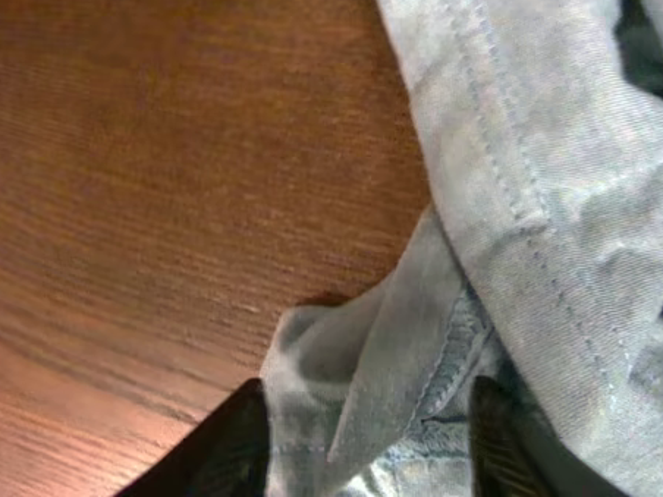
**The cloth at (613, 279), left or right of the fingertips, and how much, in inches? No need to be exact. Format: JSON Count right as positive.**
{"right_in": 2}

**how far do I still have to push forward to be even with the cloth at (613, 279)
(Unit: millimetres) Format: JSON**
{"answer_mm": 6}

